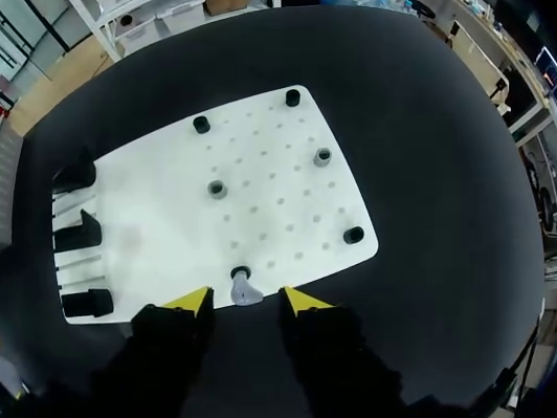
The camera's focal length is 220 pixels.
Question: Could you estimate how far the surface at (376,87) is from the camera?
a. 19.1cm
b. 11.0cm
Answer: a

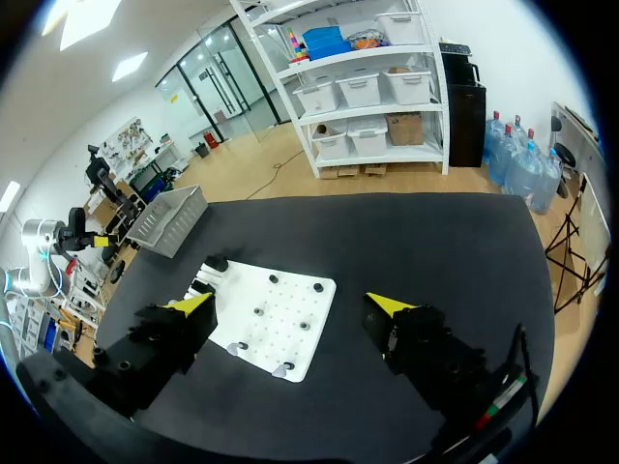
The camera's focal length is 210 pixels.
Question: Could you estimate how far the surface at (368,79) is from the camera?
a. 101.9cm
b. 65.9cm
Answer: a

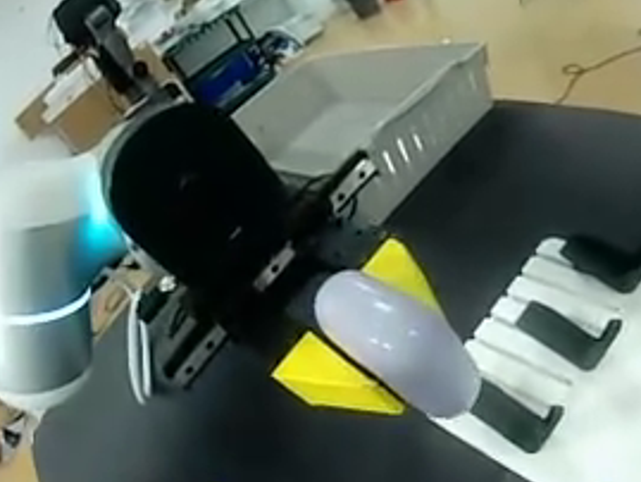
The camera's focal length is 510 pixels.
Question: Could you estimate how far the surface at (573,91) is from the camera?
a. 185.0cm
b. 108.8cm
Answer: a

